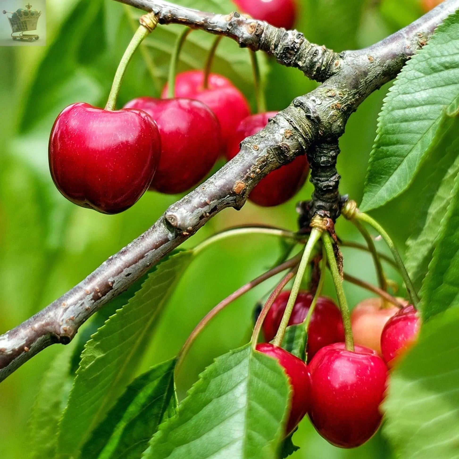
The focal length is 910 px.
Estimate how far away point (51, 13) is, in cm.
29.3
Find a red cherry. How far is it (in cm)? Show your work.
Pixel: (103, 155)
Edges: (48, 148), (157, 164)
Size in pixels = sqrt((157 - 48)^2 + (164 - 148)^2) = 110 px
Real size: about 2.4 cm
Distance from the camera = focal length * real size / size in pixels = 910 * 2.4 / 110 = 19.9 cm
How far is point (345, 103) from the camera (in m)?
0.21
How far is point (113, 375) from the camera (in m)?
0.22
